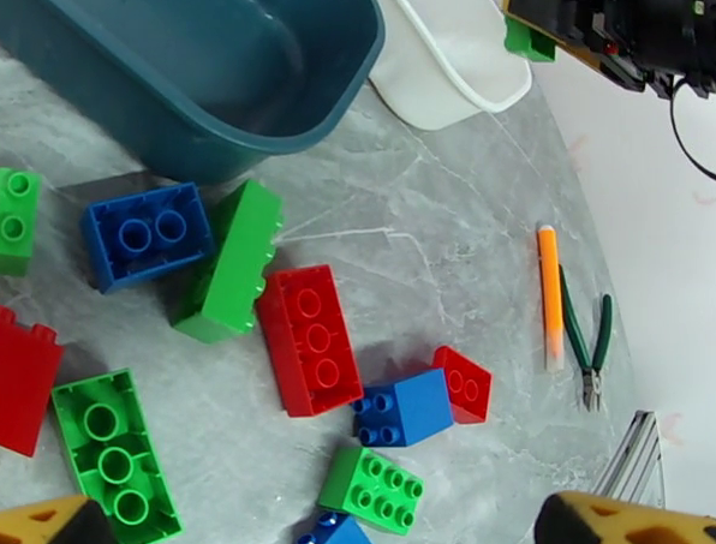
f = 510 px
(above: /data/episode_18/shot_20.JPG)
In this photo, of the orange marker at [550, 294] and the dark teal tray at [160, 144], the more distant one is the orange marker.
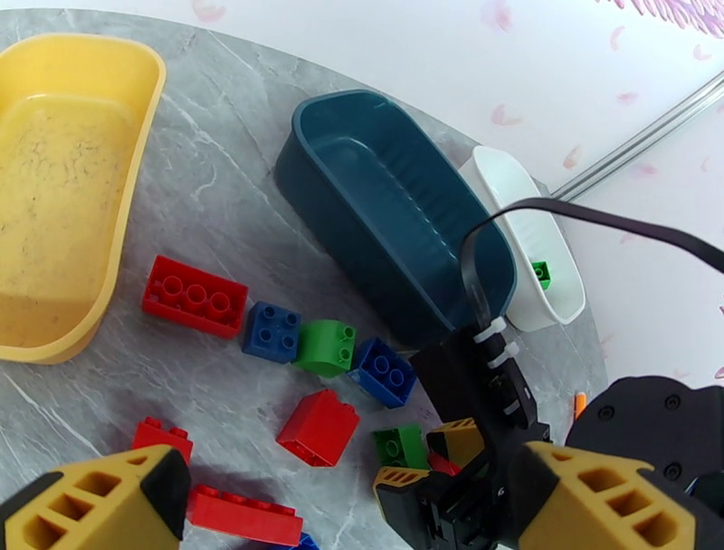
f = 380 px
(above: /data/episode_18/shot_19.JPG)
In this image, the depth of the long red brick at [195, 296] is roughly 22.3 cm.
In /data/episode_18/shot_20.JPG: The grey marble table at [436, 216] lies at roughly 34.2 cm from the camera.
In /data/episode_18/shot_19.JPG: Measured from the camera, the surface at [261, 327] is 23.8 cm away.
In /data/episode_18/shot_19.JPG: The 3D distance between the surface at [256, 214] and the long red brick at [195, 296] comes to 9.7 cm.
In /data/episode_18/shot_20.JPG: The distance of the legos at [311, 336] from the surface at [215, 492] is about 8.3 cm.
